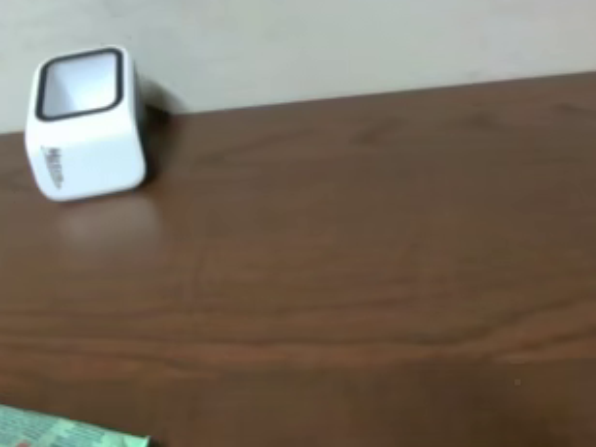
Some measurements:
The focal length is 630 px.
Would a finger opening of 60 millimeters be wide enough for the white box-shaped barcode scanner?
No
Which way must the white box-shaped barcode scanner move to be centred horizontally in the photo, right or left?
right
